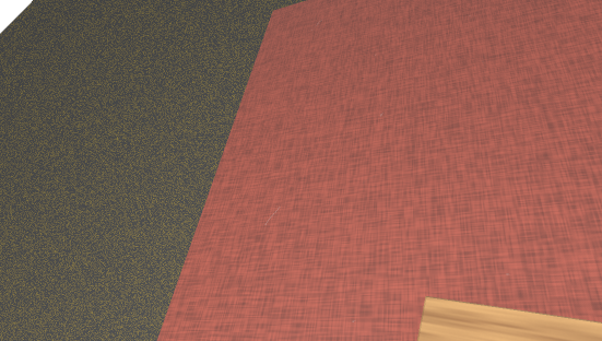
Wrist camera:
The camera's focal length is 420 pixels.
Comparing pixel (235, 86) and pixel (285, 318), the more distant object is pixel (235, 86).
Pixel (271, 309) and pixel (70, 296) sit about 159 cm from each other.
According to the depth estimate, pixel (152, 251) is 158 cm from the camera.
